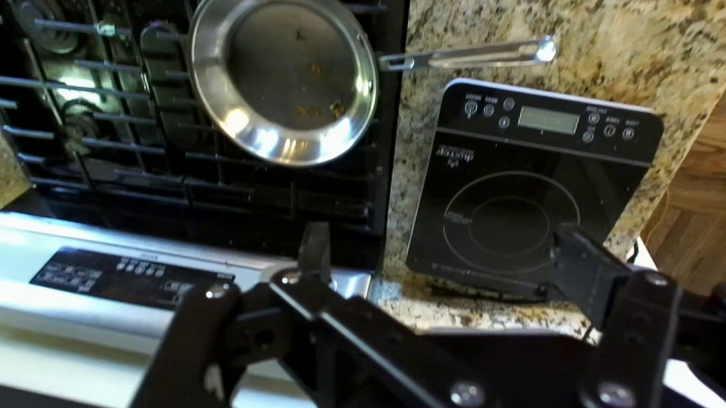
**Can the hand, opened 0.2 m, get around the black portable cooktop at column 511, row 216? Yes or no?**
no

**How distant is the steel pan at column 295, row 68 from the black portable cooktop at column 511, row 216 in m? Use a full sentence.**
A straight line from the black portable cooktop at column 511, row 216 to the steel pan at column 295, row 68 would be 0.396 m long.

**camera to the steel pan at column 295, row 68 distance pls
In m, please. Use a full sentence.**
The depth at the steel pan at column 295, row 68 is 0.605 m.

